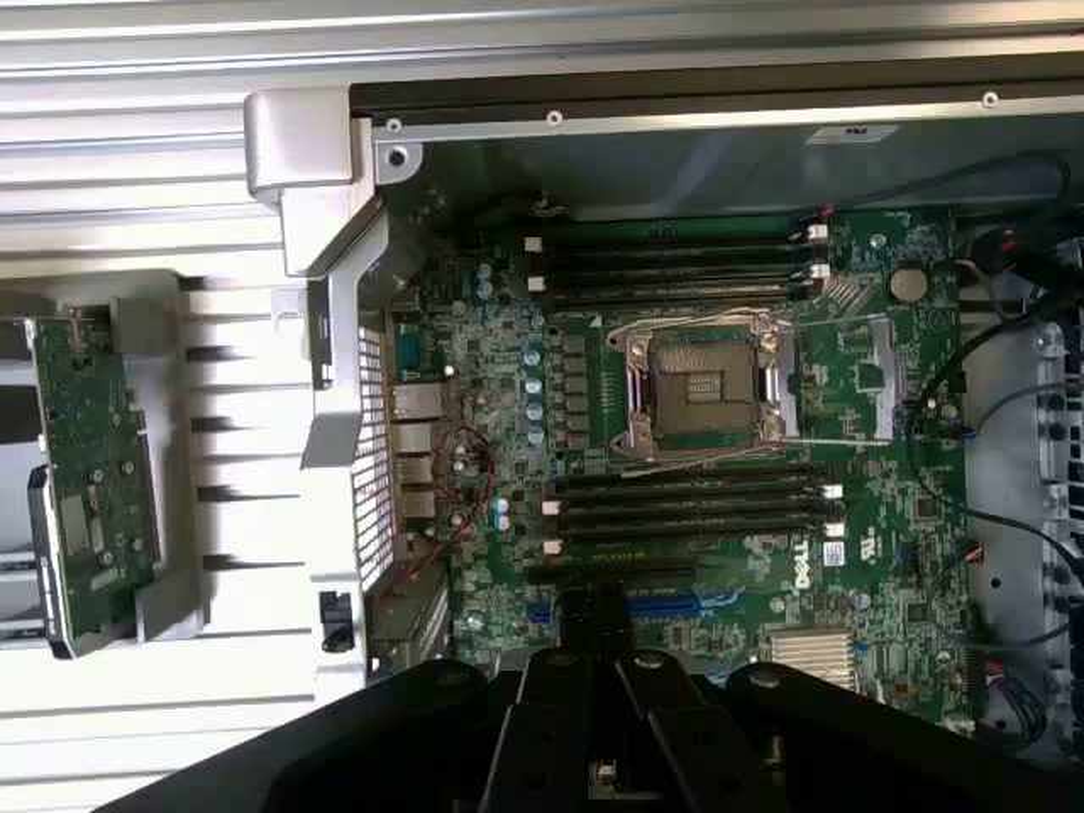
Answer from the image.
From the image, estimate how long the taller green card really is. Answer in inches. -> 6.1
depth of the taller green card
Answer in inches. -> 12.5
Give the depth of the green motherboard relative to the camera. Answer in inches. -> 14.1
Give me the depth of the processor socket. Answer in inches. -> 14.0
